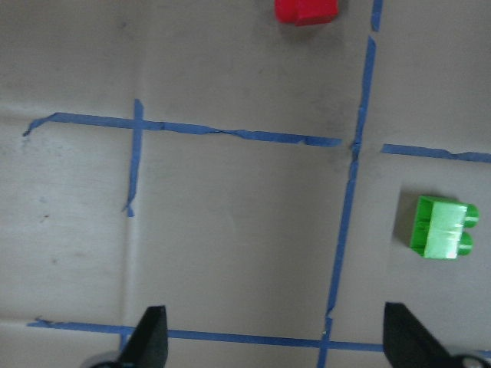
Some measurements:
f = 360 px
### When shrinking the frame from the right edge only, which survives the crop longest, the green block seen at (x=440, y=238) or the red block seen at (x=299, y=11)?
The red block

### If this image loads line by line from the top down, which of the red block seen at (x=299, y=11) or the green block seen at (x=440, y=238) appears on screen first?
The red block

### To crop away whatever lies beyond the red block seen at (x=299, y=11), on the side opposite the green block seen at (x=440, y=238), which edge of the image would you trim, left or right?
Left

